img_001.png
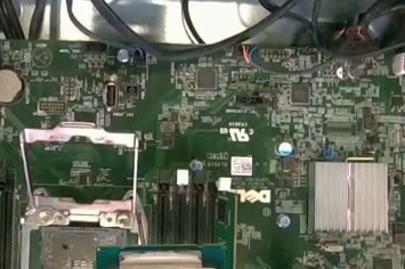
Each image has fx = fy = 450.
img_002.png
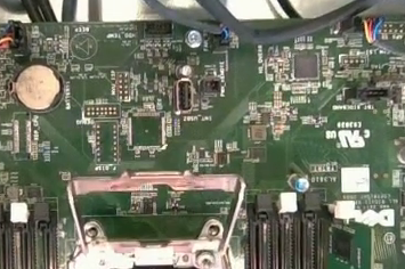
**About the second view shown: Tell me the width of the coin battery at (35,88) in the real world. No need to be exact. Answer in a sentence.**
I'd put it at 23 millimetres.

